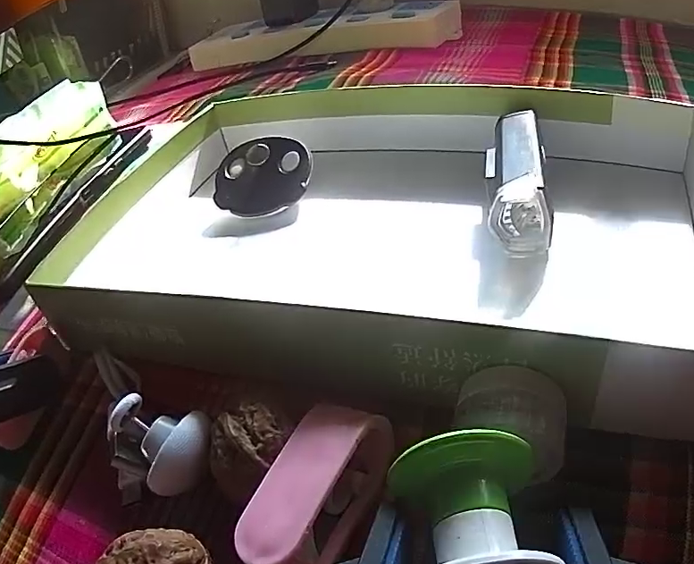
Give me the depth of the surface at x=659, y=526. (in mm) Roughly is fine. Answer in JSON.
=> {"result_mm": 106}
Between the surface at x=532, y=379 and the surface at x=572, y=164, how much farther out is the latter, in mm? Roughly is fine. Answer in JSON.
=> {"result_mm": 109}
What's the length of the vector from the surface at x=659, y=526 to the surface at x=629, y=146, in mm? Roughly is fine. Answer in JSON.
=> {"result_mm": 169}
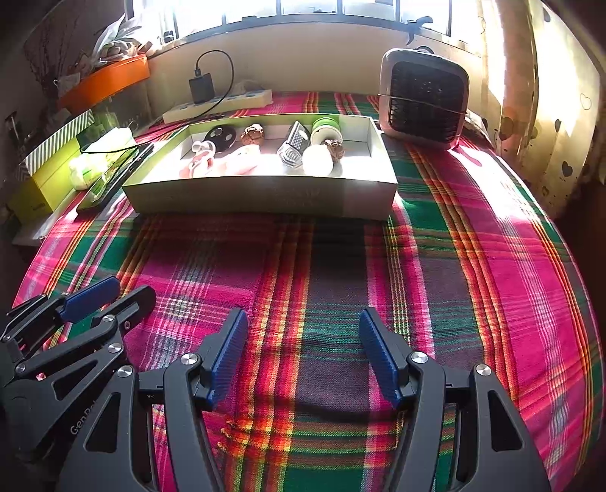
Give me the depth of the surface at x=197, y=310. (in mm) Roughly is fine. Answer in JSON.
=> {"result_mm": 132}
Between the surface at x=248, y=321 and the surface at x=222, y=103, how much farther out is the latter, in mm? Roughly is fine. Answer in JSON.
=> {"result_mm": 257}
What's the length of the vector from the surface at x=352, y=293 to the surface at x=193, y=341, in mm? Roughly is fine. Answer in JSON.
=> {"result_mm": 99}
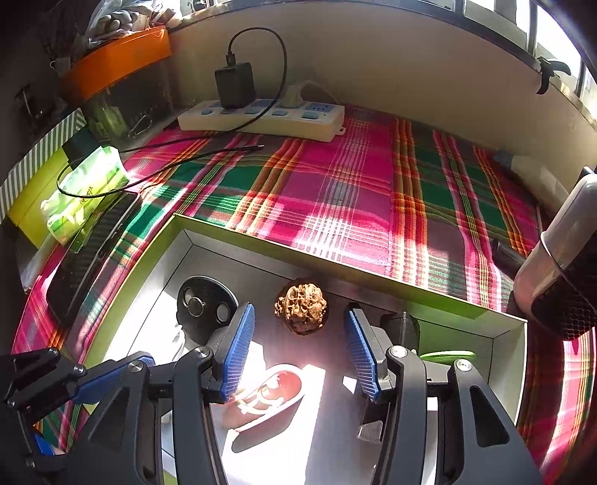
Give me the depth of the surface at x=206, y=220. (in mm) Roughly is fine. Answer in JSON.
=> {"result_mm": 183}
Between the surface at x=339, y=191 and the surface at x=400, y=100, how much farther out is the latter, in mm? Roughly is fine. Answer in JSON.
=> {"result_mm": 90}
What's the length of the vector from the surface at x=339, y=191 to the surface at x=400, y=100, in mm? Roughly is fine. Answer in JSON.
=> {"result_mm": 246}
